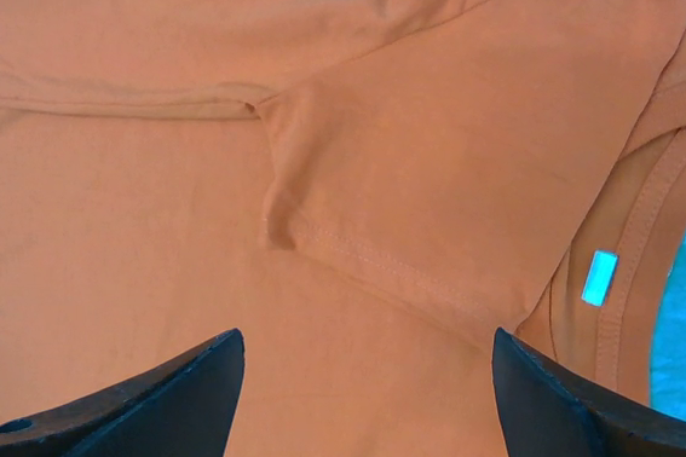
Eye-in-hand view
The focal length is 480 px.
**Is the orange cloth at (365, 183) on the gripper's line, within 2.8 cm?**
no

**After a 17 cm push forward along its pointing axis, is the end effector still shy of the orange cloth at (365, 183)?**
no

